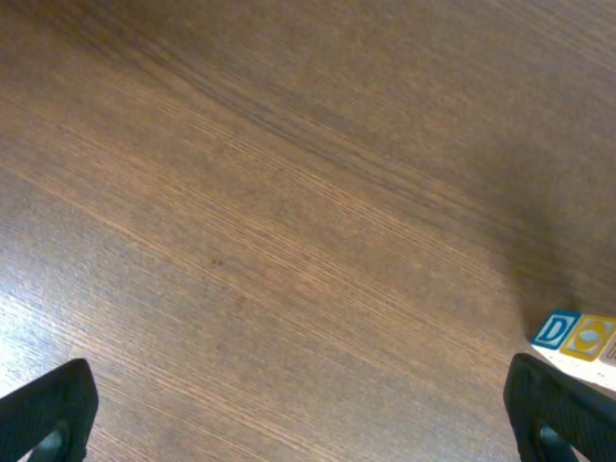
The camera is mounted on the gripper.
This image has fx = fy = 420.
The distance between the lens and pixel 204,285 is twenty-seven centimetres.
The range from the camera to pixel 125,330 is twenty-seven centimetres.
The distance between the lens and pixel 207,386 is twenty-seven centimetres.
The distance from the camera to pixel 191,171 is twenty-eight centimetres.
